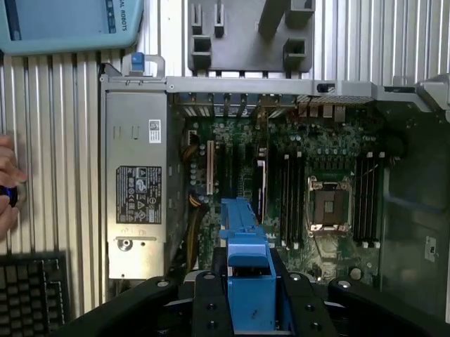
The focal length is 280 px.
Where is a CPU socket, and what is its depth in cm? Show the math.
Pixel: (328, 198)
Endpoints: (329, 181), (329, 233)
Span in pixels = 233 - 181 = 52 px
Real span: about 8.6 cm
Depth = focal length * real span / span in pixels = 280 * 8.6 / 52 = 46.3 cm
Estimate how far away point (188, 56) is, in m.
0.445
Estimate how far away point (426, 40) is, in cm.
46.8
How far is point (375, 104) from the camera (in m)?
0.408
